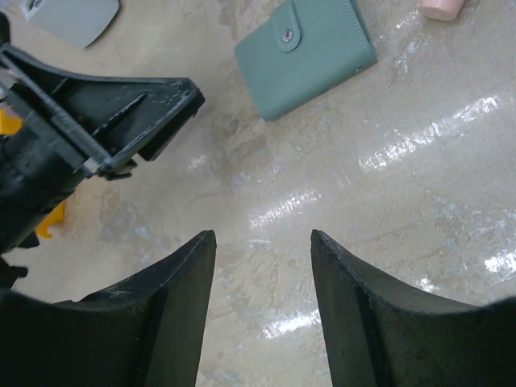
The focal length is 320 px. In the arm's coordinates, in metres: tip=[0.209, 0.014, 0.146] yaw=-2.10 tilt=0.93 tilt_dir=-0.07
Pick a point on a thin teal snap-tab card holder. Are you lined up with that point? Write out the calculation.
Thin teal snap-tab card holder: at (312, 44)
Spot straight below the gripper: (347, 208)
Offset right in the image ≈ -0.022 m
Offset up in the image ≈ 0.131 m
Image right, in the arm's axes = (cos(yaw), sin(yaw)) = (cos(-2.10), sin(-2.10)) = (-0.505, -0.863)
Image up, in the arm's axes = (-sin(yaw), cos(yaw)) = (0.863, -0.505)
Move = offset right × image right + offset up × image up = -0.022 × (-0.505, -0.863) + 0.131 × (0.863, -0.505) = (0.124, -0.047) m
Goal = tip + move = (0.209, 0.014) + (0.124, -0.047) = (0.333, -0.033) m
Distance to move = √(0.124² + (-0.047)²) = 0.133 m
Lined up (within 0.02 m)? 0.133 ≥ 0.02, so no
